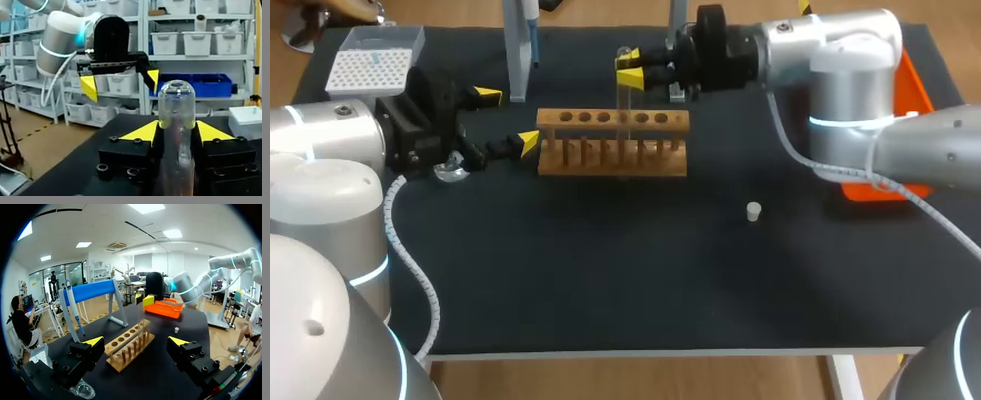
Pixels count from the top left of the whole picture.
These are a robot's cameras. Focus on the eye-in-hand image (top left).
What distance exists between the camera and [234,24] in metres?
1.31

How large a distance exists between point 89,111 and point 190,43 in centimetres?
151.7

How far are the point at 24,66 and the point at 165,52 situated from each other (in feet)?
7.97

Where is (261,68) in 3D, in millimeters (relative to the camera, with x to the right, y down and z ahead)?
(1612, -306, 1799)

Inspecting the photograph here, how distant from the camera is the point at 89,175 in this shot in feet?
1.25

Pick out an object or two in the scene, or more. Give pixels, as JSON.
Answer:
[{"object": "tube", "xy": [175, 115]}]

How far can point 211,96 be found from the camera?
1639 mm

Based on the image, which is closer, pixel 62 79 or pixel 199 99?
pixel 199 99

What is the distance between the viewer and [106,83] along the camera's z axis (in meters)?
2.03

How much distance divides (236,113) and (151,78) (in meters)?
0.35

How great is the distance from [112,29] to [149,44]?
1617mm

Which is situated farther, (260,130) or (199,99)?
(199,99)

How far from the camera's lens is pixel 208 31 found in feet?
5.32

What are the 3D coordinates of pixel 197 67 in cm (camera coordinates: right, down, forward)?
(85.1, -38.1, 217.7)

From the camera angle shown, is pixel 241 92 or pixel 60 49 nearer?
pixel 60 49

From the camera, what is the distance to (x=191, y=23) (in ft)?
6.33

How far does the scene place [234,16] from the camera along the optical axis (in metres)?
1.40

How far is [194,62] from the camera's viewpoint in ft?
7.14
